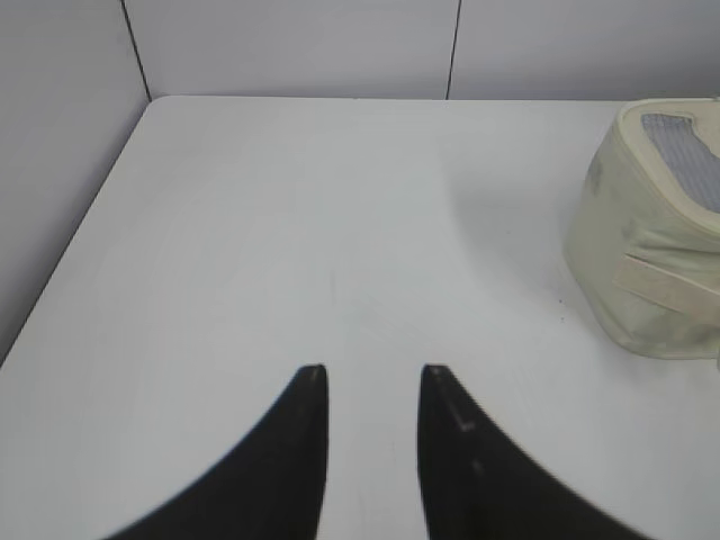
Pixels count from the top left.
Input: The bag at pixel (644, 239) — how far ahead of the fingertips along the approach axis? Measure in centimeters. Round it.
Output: 27 cm in the pointing direction.
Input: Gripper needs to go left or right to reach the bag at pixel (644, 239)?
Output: Looks like right.
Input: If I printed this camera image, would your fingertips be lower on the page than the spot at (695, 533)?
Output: No.
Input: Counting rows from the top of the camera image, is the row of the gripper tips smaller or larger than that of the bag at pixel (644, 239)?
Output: The row number is larger for the gripper tips.
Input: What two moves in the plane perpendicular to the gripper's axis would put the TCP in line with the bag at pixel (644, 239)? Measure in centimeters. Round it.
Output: It's 19 cm to the right and 5 cm down.
